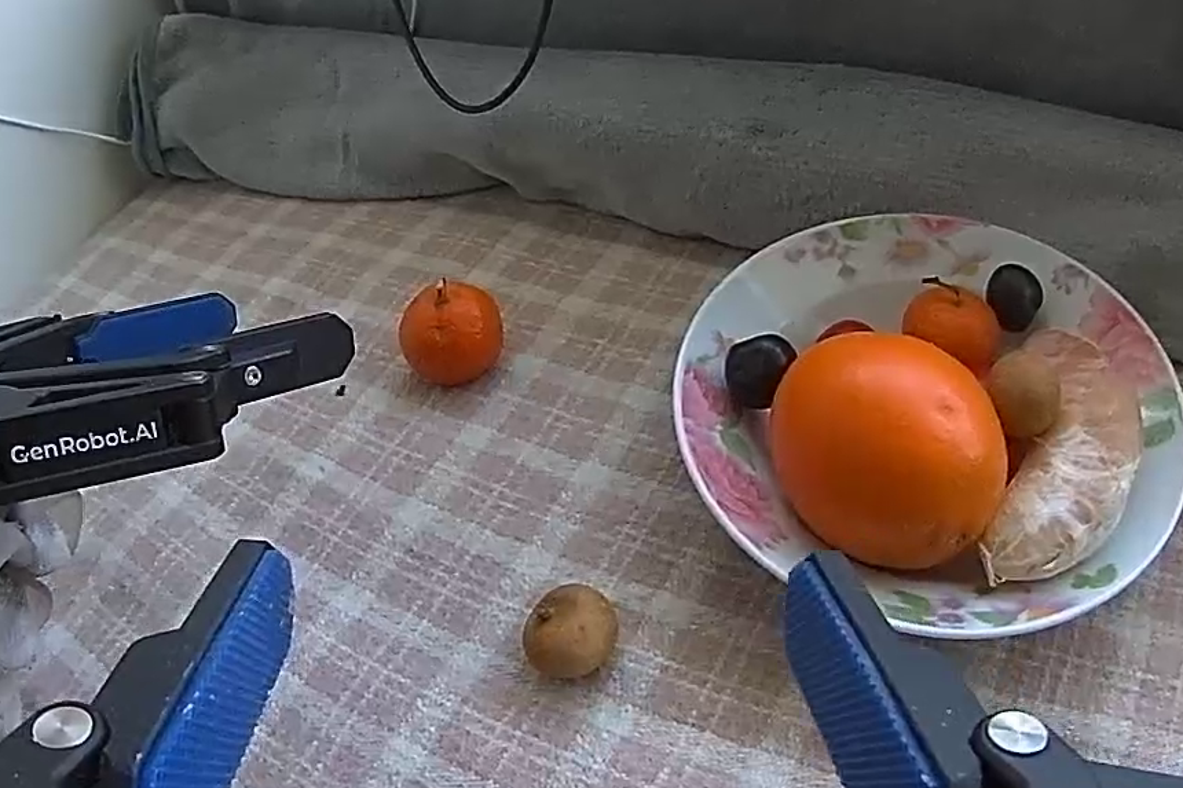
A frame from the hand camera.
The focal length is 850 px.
Q: What depth does the camera see the plush grey fleece blanket located at (817, 132) at? Round it.
A: roughly 32 cm
Q: Any idea how wide the small brown fruit located at (574, 623) is? Round it.
A: roughly 3 cm
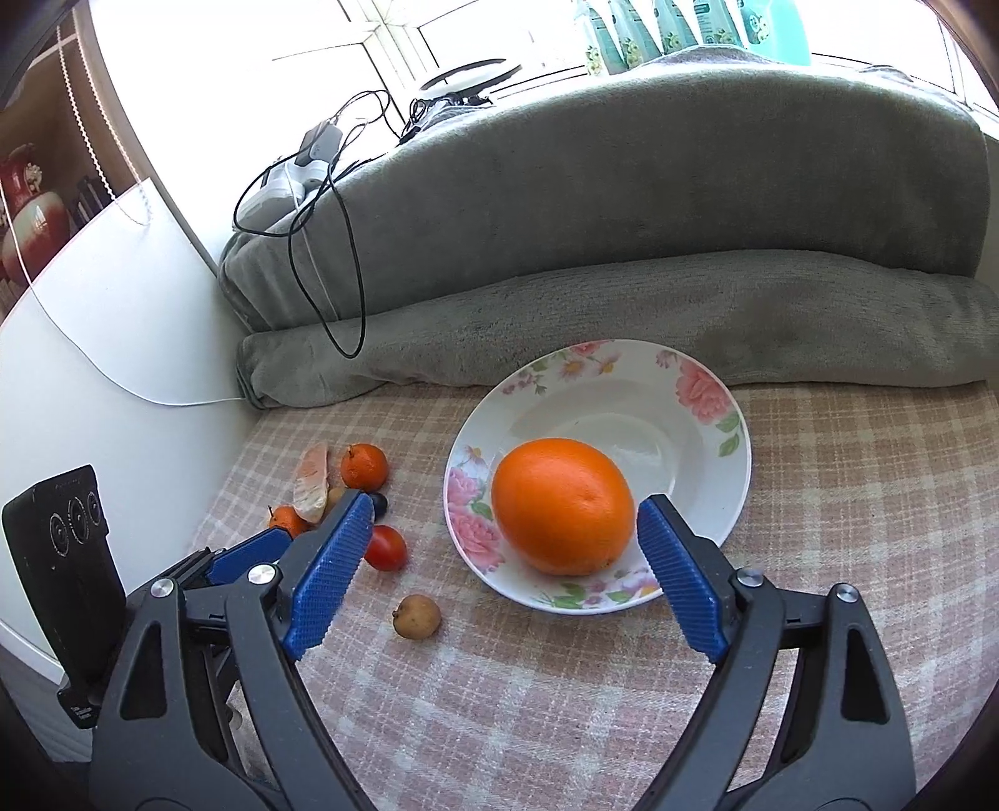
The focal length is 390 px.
Q: What depth does the camera see the floral plate located at (640, 401) at? Round it.
A: roughly 24 cm
Q: Any idea how wide the large orange located at (563, 505) is? Round it.
A: roughly 6 cm
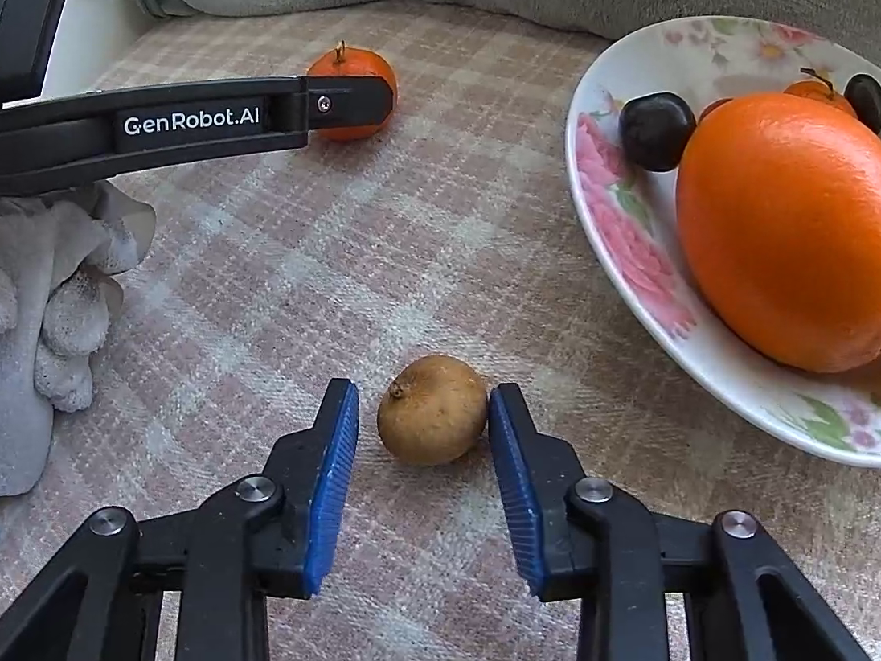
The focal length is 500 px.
Q: What depth does the camera see the small brown fruit located at (434, 407) at? Round it.
A: roughly 11 cm
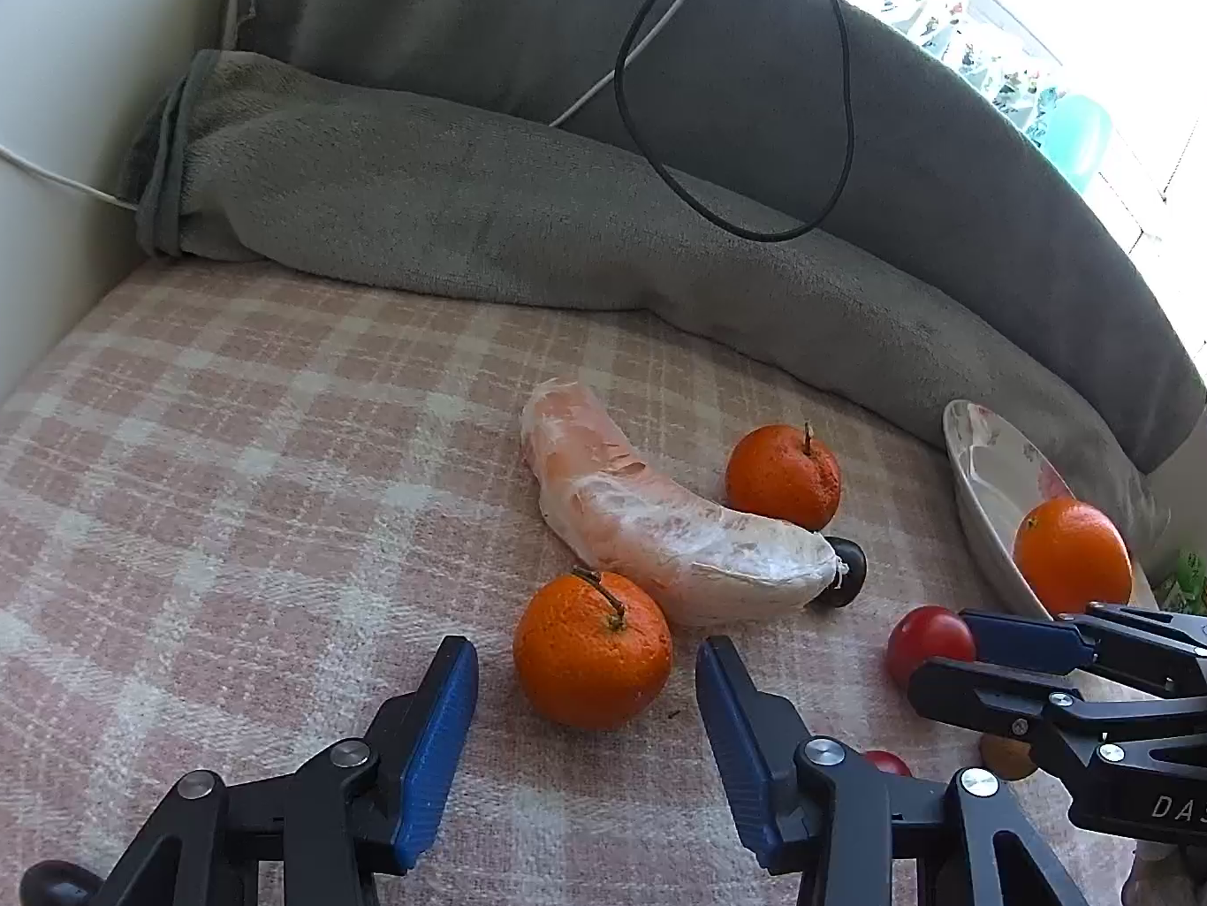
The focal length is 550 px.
Q: What depth does the camera see the plate located at (1003, 474) at? Round it.
A: roughly 27 cm
